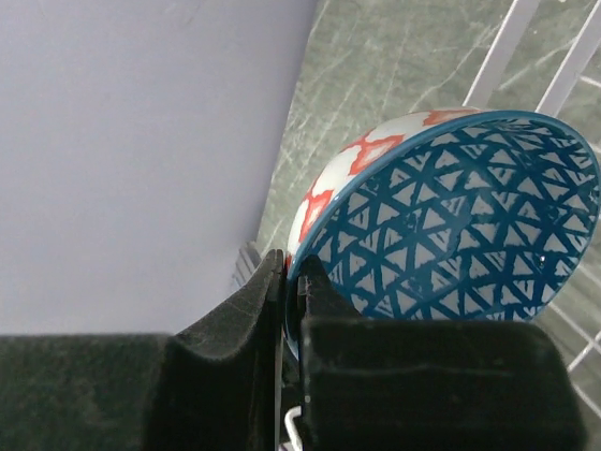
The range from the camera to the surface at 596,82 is 0.241 meters.
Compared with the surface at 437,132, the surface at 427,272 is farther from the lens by 0.069 meters.
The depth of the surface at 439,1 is 0.346 meters.
